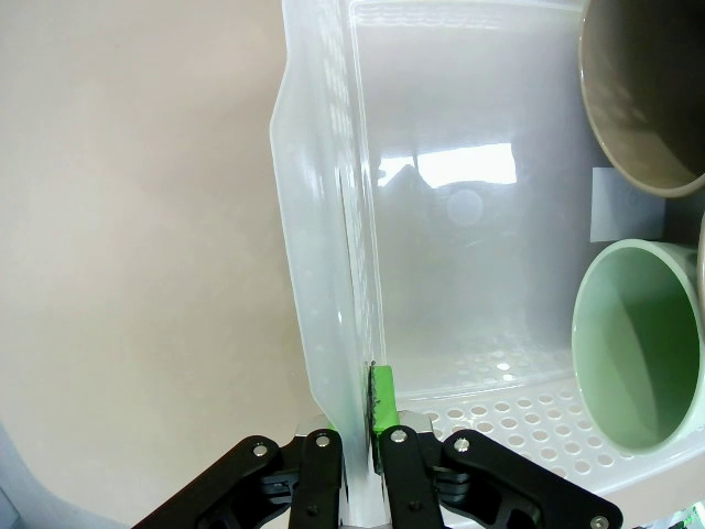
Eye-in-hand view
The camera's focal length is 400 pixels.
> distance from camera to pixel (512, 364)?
Around 21.5 cm
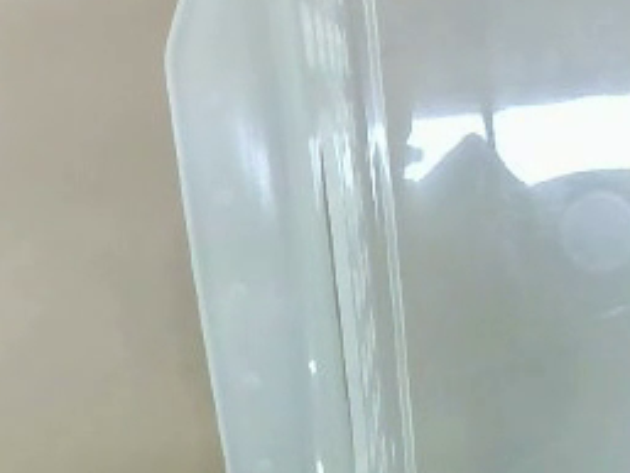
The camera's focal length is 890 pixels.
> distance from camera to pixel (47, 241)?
Around 19.3 cm
